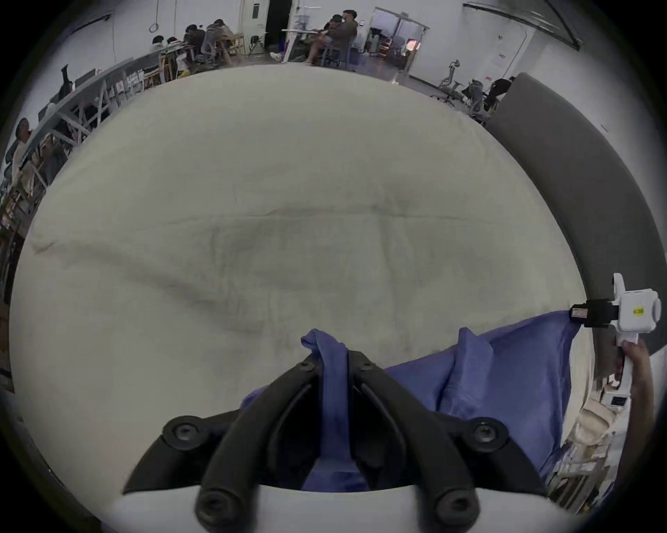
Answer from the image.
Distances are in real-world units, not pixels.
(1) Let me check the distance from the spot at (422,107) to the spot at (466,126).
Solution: ~25 cm.
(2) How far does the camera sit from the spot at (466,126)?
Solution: ~58 cm.
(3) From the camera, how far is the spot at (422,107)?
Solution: ~52 cm.
